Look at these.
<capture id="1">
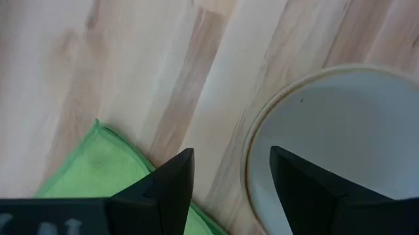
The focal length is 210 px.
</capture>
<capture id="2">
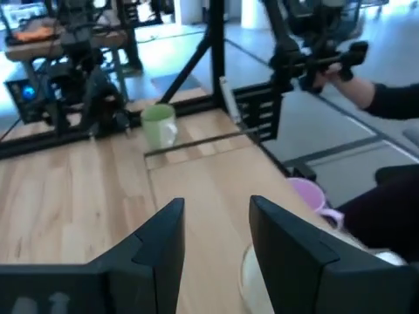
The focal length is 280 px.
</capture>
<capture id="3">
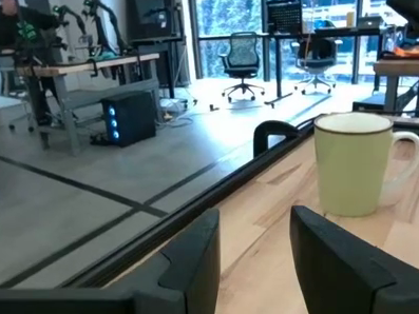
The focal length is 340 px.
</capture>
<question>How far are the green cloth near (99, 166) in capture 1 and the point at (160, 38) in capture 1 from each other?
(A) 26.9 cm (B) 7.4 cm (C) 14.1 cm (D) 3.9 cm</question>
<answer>(C)</answer>
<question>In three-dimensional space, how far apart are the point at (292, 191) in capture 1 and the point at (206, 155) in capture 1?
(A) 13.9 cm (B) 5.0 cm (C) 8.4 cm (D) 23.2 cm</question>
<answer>(A)</answer>
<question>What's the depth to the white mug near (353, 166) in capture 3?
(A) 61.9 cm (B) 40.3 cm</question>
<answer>(B)</answer>
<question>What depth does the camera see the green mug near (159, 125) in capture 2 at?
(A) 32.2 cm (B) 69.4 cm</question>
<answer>(B)</answer>
